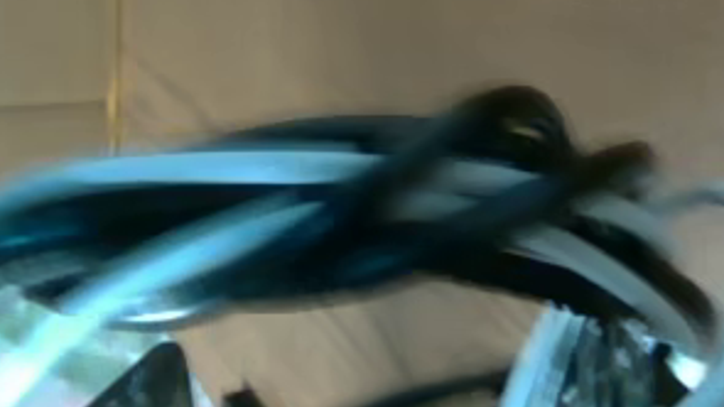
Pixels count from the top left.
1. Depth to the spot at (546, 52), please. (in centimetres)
32.6
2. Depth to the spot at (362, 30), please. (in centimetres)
44.2
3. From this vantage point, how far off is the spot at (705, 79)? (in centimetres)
26.6
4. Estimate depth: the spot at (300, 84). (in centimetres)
51.0
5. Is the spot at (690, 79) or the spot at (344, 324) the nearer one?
spot at (690, 79)
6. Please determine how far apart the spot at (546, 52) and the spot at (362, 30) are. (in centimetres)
14.3
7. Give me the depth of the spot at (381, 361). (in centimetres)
47.2
